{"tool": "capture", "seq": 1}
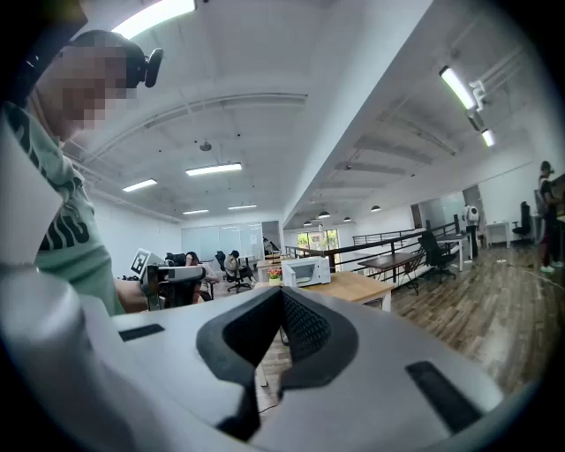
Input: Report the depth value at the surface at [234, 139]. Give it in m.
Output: 2.70 m
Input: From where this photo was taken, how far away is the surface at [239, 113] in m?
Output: 2.02 m
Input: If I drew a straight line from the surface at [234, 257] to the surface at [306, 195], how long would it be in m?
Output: 2.36 m
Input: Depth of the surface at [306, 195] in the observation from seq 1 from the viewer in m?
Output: 2.76 m
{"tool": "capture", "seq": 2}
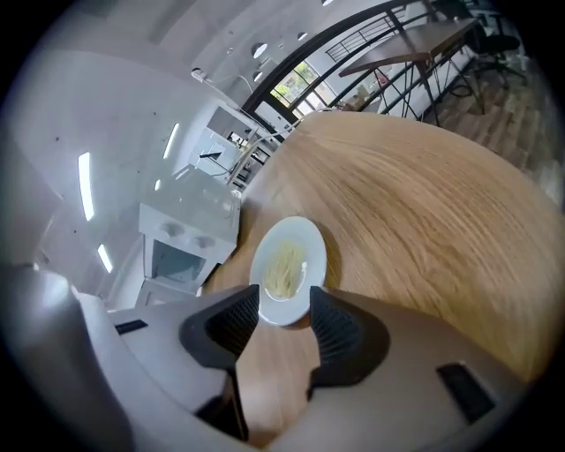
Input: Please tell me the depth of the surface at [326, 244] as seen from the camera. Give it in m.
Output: 0.15 m
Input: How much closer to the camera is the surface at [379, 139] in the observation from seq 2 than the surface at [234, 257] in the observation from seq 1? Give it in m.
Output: 3.14 m
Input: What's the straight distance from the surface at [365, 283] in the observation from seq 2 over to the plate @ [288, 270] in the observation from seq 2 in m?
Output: 0.10 m
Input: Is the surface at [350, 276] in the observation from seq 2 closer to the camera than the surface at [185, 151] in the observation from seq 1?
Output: yes
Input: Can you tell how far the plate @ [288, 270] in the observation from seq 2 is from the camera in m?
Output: 0.17 m
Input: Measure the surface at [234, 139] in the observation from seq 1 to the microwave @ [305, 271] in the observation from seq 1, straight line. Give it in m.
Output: 3.12 m
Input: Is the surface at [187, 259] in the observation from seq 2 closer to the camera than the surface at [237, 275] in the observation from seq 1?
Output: yes
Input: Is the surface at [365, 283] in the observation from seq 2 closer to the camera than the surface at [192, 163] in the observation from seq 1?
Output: yes
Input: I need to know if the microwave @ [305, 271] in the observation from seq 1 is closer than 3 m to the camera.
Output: yes
